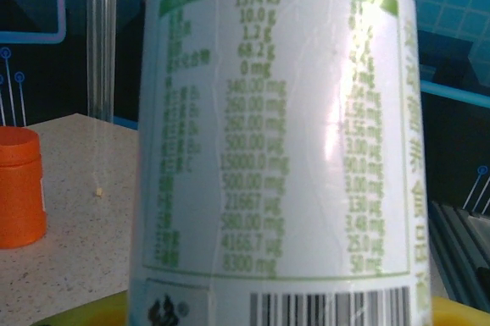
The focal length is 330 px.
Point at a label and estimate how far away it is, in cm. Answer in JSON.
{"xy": [281, 207], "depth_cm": 4.5}
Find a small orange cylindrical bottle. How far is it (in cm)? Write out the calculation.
Position in the image: (23, 224)
Endpoints: (23, 128), (23, 245)
Span in pixels = 245 - 128 = 117 px
Actual span ~ 11.5 cm
Distance from the camera = focal length * actual span / span in pixels = 330 * 11.5 / 117 = 32.4 cm
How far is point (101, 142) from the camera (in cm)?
58.3
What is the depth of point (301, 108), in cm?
4.7
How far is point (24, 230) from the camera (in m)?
0.32
